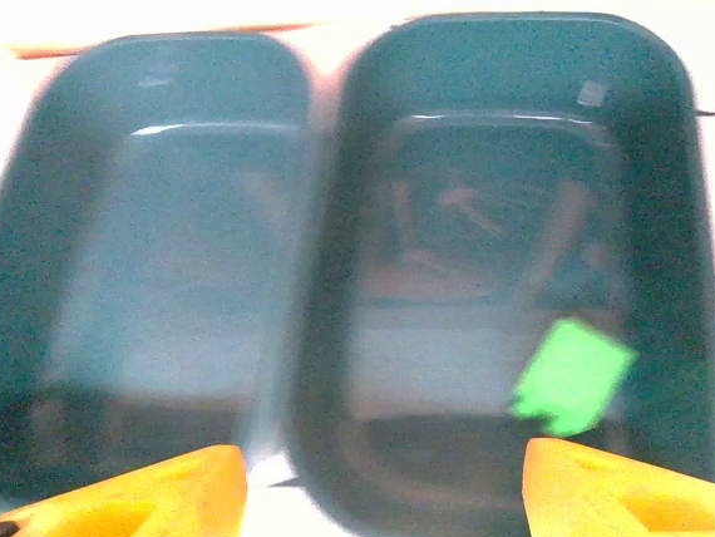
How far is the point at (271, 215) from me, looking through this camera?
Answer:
295 millimeters
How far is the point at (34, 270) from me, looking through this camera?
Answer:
275 millimeters
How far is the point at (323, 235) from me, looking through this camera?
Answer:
235 millimeters
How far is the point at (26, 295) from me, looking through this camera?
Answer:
271 millimeters
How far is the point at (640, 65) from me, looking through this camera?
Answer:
231 millimeters
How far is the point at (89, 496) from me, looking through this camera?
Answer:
70 millimeters
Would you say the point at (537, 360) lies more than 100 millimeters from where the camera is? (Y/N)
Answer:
Y
